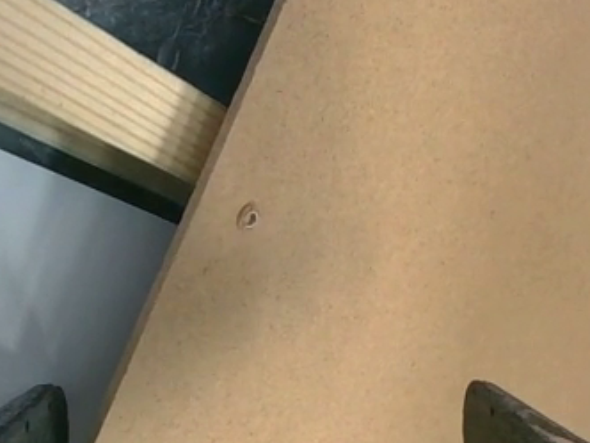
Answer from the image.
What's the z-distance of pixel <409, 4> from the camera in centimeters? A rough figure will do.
15 centimetres

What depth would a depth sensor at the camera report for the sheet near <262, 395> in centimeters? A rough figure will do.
16 centimetres

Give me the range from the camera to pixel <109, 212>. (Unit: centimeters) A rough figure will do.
15 centimetres

